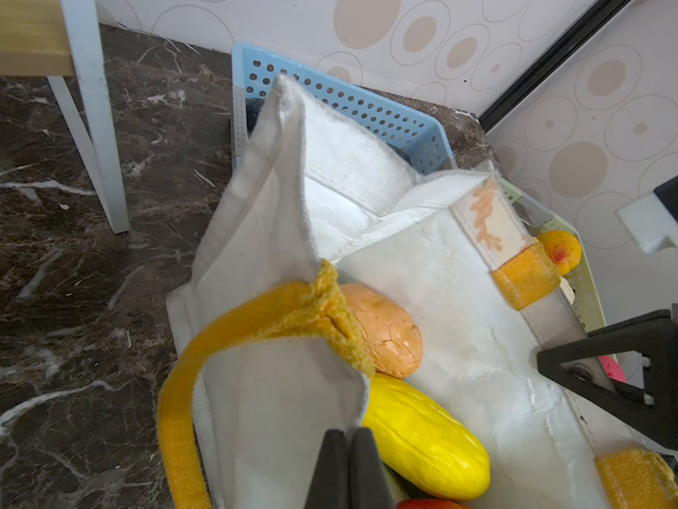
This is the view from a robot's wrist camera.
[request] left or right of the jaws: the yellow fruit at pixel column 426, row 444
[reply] right
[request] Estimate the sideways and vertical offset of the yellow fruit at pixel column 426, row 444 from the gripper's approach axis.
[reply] right 0.057 m, then down 0.119 m
